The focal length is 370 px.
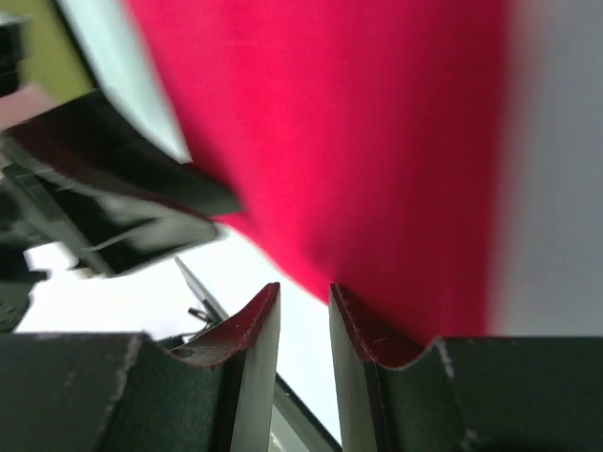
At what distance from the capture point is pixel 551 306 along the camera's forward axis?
0.340 feet

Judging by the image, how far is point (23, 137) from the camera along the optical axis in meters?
0.200

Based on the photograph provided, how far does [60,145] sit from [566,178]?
0.232m

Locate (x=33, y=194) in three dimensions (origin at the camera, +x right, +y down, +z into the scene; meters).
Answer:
(-0.155, -0.019, 0.215)

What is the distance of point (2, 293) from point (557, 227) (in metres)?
0.356

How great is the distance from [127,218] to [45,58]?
408 millimetres

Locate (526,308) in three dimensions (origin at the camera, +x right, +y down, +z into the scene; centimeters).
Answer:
(6.7, 2.5, 10.9)

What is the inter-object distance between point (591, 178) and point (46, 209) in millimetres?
253

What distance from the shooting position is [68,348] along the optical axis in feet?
0.124

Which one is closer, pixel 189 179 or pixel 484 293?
pixel 484 293

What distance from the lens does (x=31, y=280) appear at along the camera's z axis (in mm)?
292

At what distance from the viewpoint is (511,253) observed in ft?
0.339

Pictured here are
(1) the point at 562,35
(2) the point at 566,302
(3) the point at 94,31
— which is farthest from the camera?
(3) the point at 94,31

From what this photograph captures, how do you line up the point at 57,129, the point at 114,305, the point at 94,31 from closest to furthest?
the point at 57,129 → the point at 94,31 → the point at 114,305

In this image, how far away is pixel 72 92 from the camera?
50.7 centimetres

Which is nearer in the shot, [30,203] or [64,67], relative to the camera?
[30,203]

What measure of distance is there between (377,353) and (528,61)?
70mm

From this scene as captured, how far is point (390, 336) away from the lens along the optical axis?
0.312ft

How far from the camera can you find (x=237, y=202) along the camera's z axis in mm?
219

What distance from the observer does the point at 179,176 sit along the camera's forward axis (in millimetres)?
217

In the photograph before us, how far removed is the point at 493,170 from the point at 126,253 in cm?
20.8

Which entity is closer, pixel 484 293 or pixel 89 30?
pixel 484 293

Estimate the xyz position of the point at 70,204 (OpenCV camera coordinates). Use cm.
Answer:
(-13.3, -1.3, 21.4)
